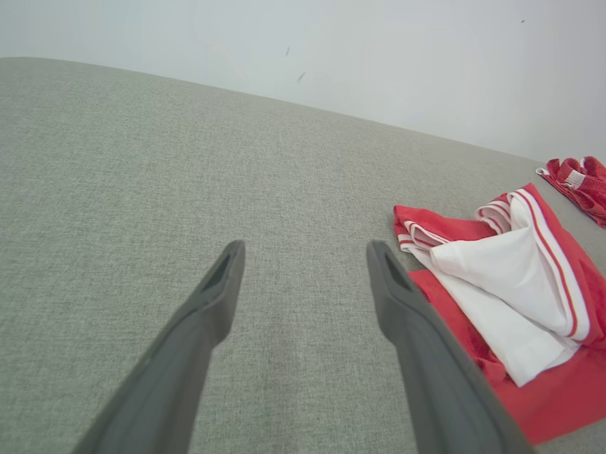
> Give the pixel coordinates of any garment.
(x=529, y=296)
